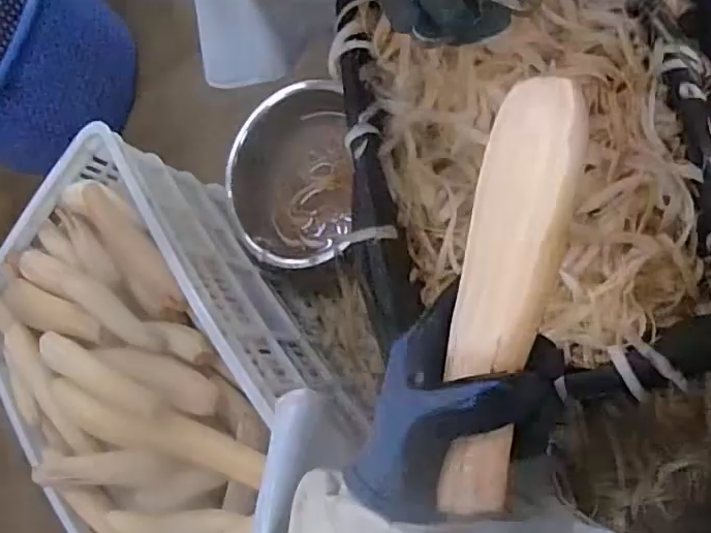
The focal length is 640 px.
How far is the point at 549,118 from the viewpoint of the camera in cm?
32.6

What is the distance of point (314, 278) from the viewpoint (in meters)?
1.000

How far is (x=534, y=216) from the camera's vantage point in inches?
12.98

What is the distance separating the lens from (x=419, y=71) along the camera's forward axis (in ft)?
2.234

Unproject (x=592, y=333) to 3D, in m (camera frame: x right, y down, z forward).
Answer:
(0.229, 0.068, 0.590)

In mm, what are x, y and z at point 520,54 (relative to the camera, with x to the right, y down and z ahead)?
(175, -235, 660)

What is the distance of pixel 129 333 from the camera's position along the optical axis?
29.00 inches

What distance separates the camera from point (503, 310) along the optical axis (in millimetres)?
334

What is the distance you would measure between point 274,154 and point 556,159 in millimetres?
731

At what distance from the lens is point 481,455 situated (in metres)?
0.328

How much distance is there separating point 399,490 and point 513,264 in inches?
5.49

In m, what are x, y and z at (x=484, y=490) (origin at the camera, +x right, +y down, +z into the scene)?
(0.062, 0.120, 0.323)

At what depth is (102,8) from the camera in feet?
4.059

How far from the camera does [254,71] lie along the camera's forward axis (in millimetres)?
713
